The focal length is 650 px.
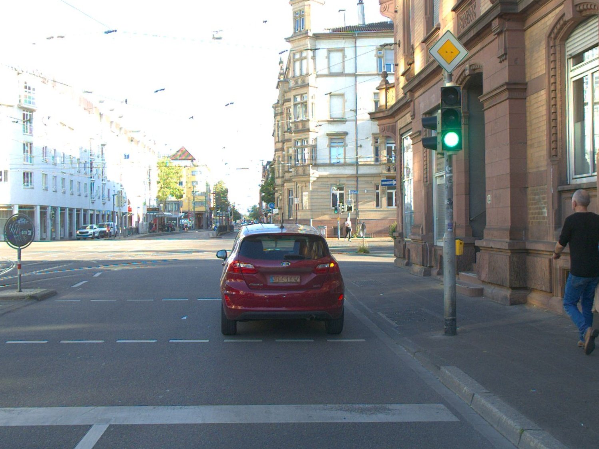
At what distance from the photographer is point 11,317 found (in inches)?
403

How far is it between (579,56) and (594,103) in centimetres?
282

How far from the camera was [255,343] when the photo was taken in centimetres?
822

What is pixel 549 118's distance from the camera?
1005cm

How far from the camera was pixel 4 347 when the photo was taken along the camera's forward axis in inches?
312

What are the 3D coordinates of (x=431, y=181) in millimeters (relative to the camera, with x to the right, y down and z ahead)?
(3307, -1028, 16123)

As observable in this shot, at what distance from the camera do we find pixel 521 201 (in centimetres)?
1078

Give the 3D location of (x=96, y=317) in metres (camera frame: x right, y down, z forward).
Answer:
(-3.23, 1.42, 10.31)

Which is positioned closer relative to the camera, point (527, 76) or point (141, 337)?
point (141, 337)

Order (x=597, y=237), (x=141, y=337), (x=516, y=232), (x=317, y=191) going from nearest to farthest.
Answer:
(x=597, y=237), (x=141, y=337), (x=516, y=232), (x=317, y=191)

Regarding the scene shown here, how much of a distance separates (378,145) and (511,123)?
48209mm

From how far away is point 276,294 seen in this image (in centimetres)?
812

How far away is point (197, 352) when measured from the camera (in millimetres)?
7686

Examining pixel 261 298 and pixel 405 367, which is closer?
pixel 405 367

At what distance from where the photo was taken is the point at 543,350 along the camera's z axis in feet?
23.6

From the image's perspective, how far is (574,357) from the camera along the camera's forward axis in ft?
22.3

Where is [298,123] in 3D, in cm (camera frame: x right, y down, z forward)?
(-7, -882, 5915)

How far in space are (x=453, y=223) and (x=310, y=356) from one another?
7.11 metres

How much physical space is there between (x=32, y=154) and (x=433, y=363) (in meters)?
64.3

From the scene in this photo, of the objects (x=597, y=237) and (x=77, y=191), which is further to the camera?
(x=77, y=191)

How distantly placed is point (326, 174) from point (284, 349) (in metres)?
51.4

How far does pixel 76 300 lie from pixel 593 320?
9.30m

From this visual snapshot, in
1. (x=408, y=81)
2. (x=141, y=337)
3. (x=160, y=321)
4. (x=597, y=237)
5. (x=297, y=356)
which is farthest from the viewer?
(x=408, y=81)
